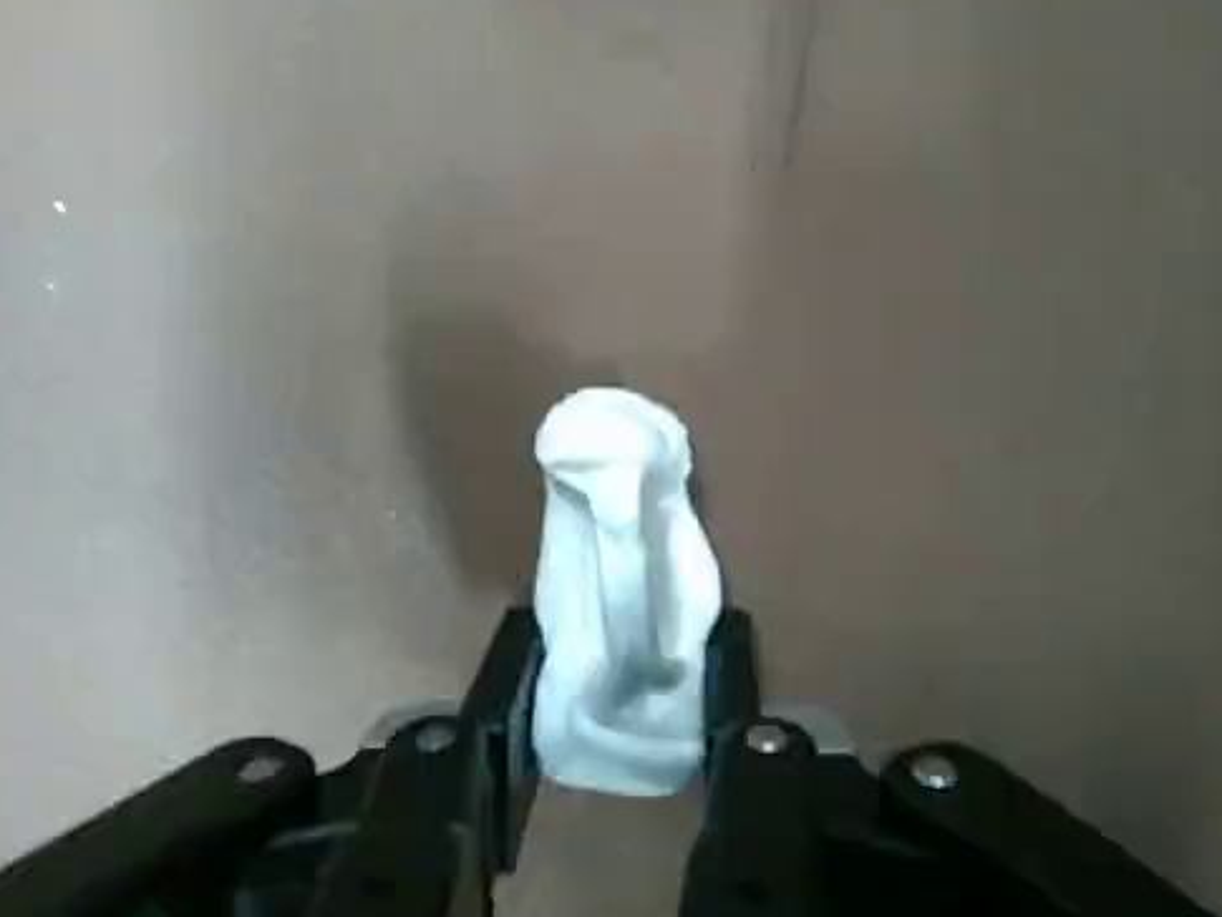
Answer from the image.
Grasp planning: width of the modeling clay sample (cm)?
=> The modeling clay sample measures 2.7 cm across.
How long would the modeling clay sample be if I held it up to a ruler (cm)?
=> The object referred to as the modeling clay sample is roughly 5.9 cm long.
